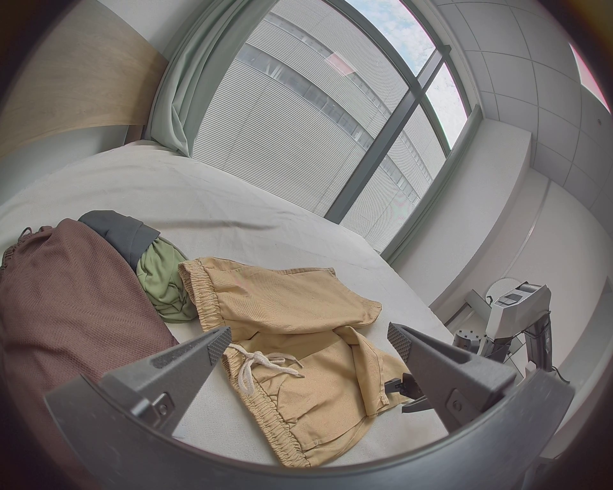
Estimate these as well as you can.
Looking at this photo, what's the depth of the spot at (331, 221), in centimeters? 154.8 centimeters
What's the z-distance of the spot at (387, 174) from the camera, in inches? 57.1 inches
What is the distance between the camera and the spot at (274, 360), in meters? 0.208 meters
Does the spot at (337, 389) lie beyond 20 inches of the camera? no
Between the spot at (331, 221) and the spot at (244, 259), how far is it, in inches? 49.7 inches
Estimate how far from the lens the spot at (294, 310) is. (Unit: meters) 0.281 meters
